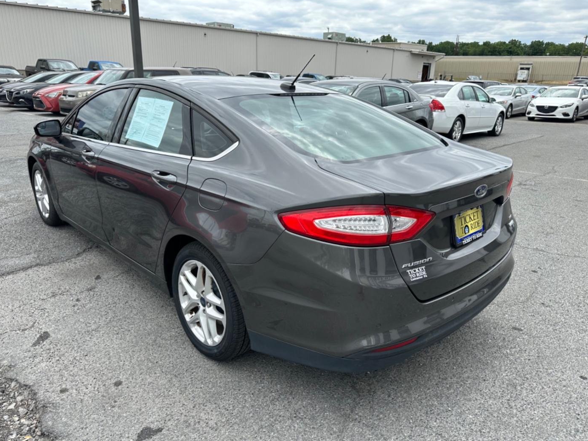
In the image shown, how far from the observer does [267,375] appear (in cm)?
263

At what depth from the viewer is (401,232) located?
2.03m

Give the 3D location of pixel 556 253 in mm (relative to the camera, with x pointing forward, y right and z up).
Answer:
(4447, 2497, -313)

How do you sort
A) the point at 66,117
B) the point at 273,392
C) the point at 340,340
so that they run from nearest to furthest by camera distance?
the point at 340,340, the point at 273,392, the point at 66,117

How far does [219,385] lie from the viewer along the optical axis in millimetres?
2536

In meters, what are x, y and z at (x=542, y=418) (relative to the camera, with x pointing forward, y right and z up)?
(2.31, 1.23, -0.98)

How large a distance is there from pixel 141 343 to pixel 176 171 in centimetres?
112

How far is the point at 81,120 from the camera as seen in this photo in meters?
3.95

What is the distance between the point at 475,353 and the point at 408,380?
527mm

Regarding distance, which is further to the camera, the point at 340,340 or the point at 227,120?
the point at 227,120

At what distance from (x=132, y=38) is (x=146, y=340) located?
31.2 ft

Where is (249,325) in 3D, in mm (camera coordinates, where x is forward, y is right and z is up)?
(2358, -228, -534)

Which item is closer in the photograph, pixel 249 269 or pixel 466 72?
pixel 249 269

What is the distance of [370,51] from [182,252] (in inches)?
2003

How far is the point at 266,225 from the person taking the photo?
2147mm

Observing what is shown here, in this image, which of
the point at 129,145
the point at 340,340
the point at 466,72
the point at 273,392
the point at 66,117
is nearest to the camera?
the point at 340,340

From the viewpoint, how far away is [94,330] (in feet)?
9.95

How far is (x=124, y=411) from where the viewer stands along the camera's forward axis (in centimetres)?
233

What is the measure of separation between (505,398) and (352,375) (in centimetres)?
81

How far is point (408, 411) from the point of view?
237cm

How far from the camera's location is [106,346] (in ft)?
9.41

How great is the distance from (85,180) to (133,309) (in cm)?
111
